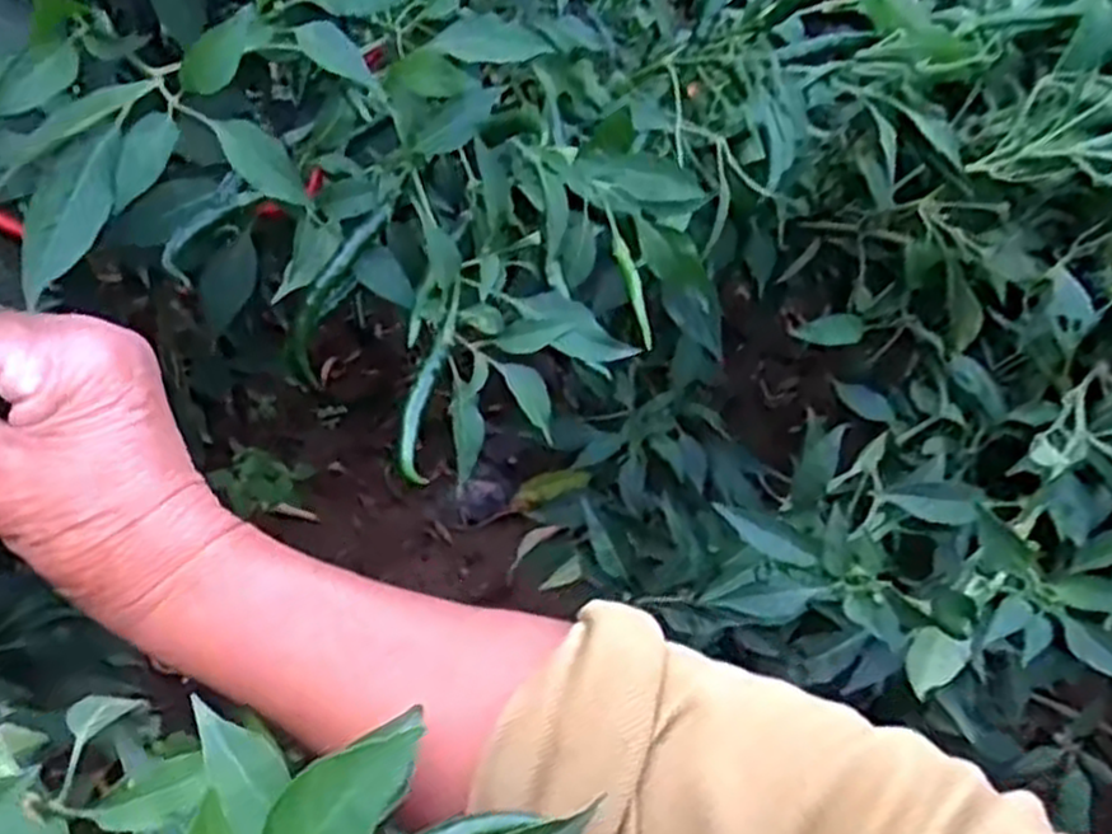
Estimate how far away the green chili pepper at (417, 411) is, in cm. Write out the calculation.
Endpoints: (439, 337), (415, 484)
Actual size ≈ 5.8 cm
Size in pixels = √((439 - 415)² + (484 - 337)²) = 149 px
Focal length ≈ 990 px
Distance from the camera = focal length × actual size / size in pixels = 990 × 5.8 / 149 = 38.5 cm
